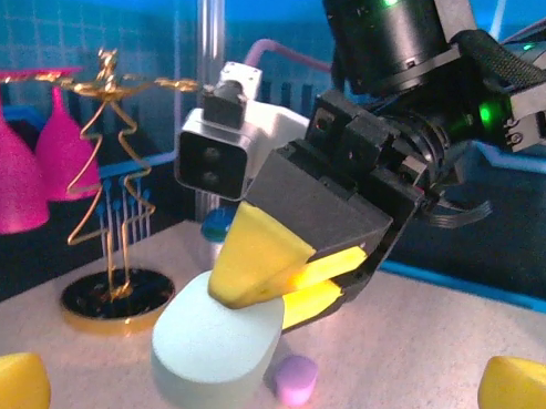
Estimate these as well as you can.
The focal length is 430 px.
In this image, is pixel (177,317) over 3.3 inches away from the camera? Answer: Yes
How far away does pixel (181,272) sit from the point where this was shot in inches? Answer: 27.7 inches
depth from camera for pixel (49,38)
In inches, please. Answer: 22.9 inches
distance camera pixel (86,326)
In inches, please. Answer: 20.6 inches
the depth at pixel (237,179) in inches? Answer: 9.4 inches
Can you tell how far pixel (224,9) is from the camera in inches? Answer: 33.1 inches
